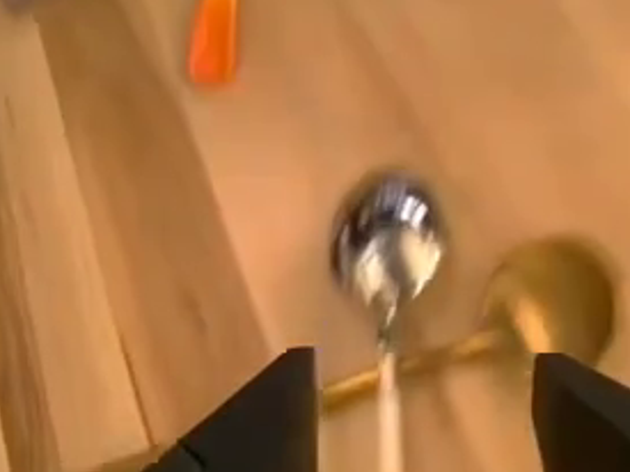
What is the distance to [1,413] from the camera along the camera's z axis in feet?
0.786

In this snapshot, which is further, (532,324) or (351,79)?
(351,79)

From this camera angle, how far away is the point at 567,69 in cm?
23.3

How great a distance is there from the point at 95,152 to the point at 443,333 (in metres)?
0.142

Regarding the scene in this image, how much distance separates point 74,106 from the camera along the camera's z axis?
28.2cm

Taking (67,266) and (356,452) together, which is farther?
(67,266)

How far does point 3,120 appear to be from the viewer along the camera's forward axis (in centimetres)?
28.9

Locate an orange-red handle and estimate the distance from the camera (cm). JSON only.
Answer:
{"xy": [388, 248], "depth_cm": 21.6}

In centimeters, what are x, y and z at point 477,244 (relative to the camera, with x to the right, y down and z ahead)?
(4.9, 0.2, 21.8)

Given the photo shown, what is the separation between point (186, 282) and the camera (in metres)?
0.240

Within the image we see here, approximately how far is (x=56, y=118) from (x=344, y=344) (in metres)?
0.144

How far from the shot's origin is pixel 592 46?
23.4 cm

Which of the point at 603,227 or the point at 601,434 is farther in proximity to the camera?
the point at 603,227

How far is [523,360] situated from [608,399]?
0.115 m

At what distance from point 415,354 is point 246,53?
12.7cm

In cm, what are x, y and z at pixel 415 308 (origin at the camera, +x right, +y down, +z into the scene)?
(3.0, 2.1, 21.5)

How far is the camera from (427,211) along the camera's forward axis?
22.2cm

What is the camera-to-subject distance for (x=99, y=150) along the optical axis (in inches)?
10.67

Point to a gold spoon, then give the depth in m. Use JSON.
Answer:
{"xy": [548, 294], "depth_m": 0.193}
